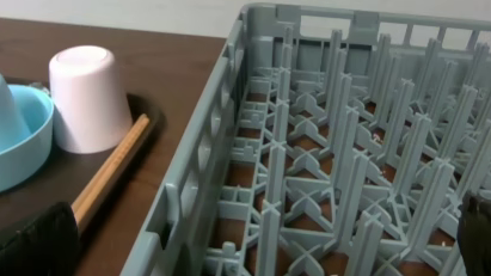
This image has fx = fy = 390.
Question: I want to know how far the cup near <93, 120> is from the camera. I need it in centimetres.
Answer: 34.8

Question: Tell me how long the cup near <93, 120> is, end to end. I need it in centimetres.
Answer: 10.0

